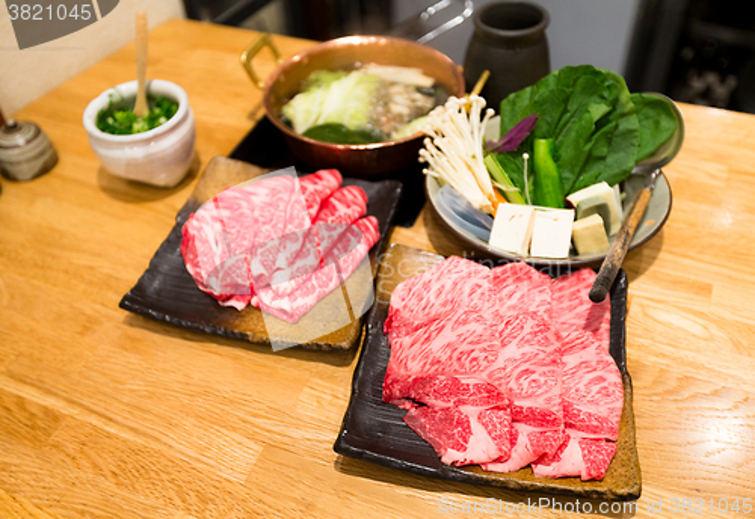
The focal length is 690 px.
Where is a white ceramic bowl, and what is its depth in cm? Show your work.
Position in the image: (150, 145)
Opposite edges: (83, 119), (192, 153)
Apparent size = √((192 - 83)² + (153 - 119)²) = 114 px
True size ≈ 11.6 cm
Distance = focal length · true size / apparent size = 690 · 11.6 / 114 = 70.2 cm
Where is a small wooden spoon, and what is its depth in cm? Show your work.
Position in the image: (141, 65)
Opposite edges: (141, 11), (141, 116)
Apparent size = 116 - 11 = 105 px
True size ≈ 11.3 cm
Distance = focal length · true size / apparent size = 690 · 11.3 / 105 = 74.3 cm
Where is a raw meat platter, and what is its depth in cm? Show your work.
Position in the image: (419, 456)
Opposite edges: (355, 371), (636, 459)
Apparent size = √((636 - 355)² + (459 - 371)²) = 294 px
True size ≈ 23.1 cm
Distance = focal length · true size / apparent size = 690 · 23.1 / 294 = 54.2 cm
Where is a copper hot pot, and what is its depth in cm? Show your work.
Position in the image: (345, 61)
Opposite edges: (254, 83), (461, 95)
Apparent size = √((461 - 254)² + (95 - 83)²) = 207 px
True size ≈ 23.5 cm
Distance = focal length · true size / apparent size = 690 · 23.5 / 207 = 78.3 cm
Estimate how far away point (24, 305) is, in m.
0.67
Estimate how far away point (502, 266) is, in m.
0.62
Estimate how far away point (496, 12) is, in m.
0.76
